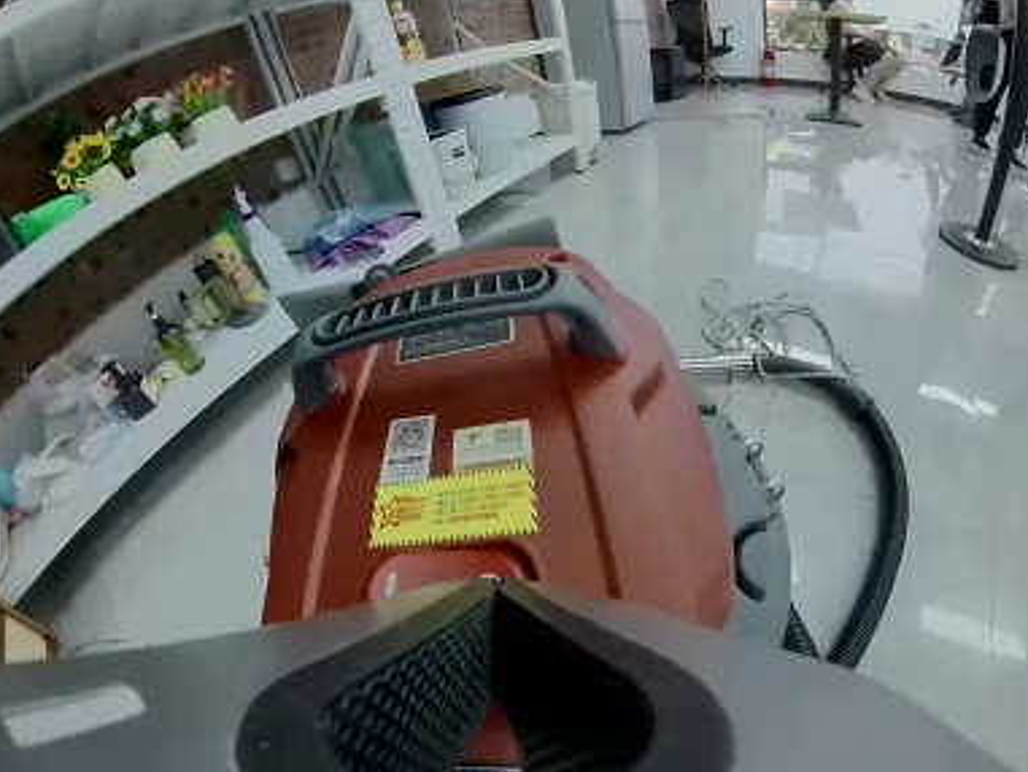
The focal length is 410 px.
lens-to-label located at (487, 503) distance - 13.2 cm
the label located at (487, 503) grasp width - 2.2 cm
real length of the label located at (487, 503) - 5.7 cm
